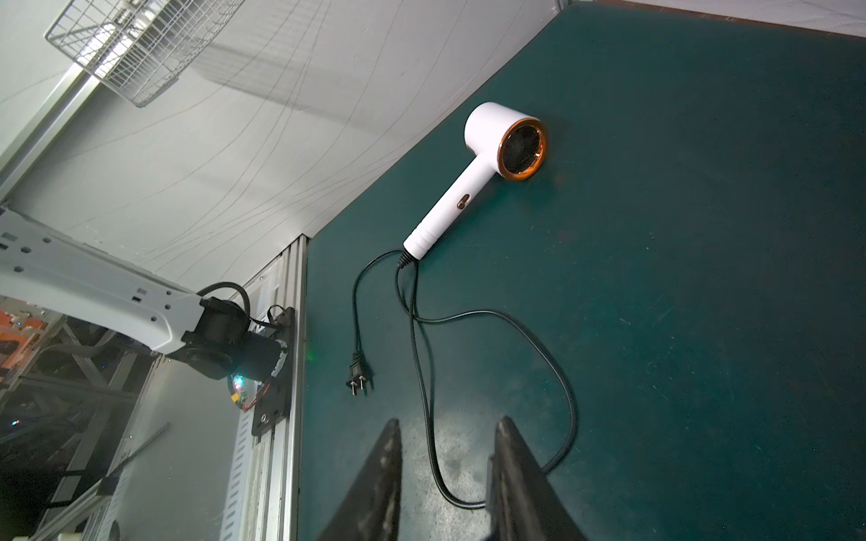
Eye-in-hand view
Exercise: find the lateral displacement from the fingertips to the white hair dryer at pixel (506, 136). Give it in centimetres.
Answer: right: 7.6cm
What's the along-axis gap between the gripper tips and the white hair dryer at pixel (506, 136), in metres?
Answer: 0.343m
